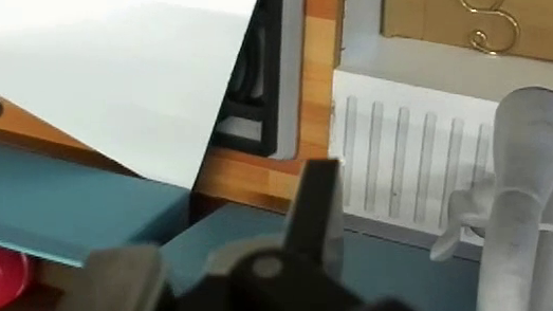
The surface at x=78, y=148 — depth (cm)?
62.5 cm
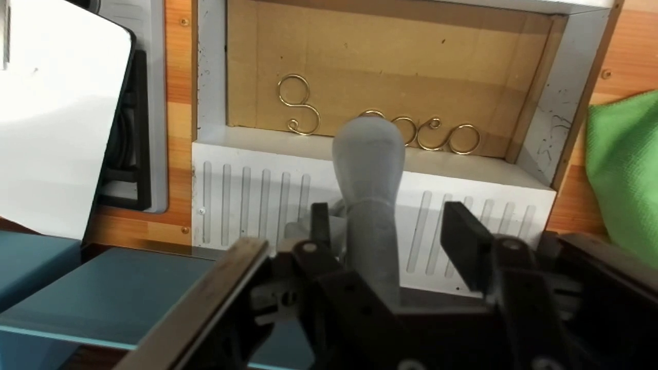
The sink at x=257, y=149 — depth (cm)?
34.8 cm
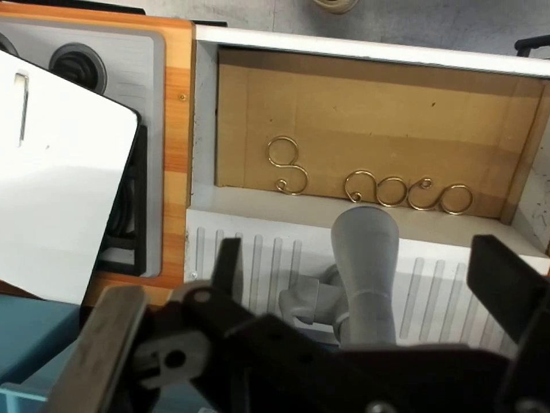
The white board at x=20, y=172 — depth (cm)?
36.3 cm
